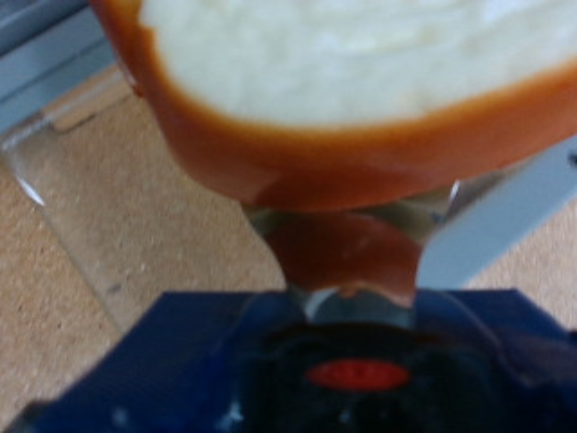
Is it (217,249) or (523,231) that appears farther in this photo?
(217,249)

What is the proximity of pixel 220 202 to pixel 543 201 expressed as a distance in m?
0.15

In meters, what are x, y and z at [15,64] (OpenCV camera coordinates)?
(-0.109, -0.058, 0.214)

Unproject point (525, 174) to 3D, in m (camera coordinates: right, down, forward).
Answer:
(0.096, -0.017, 0.234)

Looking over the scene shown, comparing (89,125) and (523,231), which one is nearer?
(523,231)

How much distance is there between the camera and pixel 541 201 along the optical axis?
23.0cm

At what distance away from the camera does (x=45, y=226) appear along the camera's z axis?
273mm

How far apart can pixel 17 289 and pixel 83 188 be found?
2.25 inches

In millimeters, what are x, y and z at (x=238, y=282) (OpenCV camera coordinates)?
(-29, 33, 274)

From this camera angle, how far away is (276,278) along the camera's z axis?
276 millimetres

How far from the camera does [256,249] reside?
27.8 cm

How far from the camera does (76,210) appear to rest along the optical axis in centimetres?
27.6

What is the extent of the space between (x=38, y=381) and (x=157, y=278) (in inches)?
2.76

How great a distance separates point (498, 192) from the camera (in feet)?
0.76

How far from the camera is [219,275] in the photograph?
10.78 inches

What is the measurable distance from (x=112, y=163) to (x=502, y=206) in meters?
0.19

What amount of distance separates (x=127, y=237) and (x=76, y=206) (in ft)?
0.10

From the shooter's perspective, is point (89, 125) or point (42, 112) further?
point (89, 125)

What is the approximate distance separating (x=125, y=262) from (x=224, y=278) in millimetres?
49

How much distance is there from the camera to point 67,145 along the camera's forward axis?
282 millimetres

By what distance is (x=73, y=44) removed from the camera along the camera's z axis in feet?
0.72
